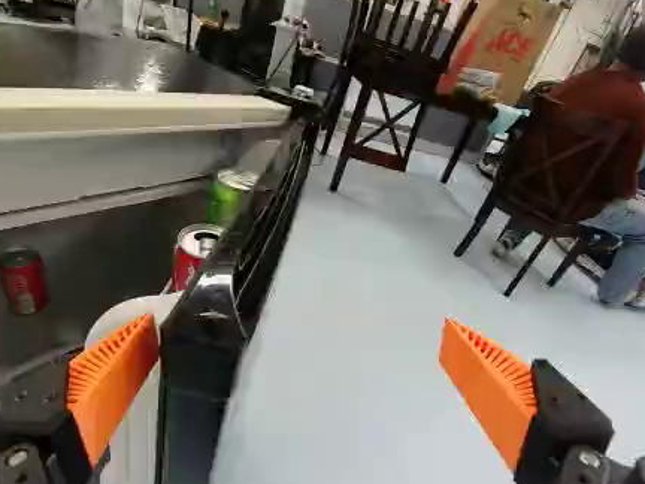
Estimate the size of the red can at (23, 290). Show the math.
Actual span ≈ 10.8 cm
Endpoints: (18, 249), (27, 314)
Apparent span = √((27 - 18)² + (314 - 249)²) = 66 px
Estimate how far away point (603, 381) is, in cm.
143.9
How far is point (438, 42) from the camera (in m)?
2.224
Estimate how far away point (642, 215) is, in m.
1.664
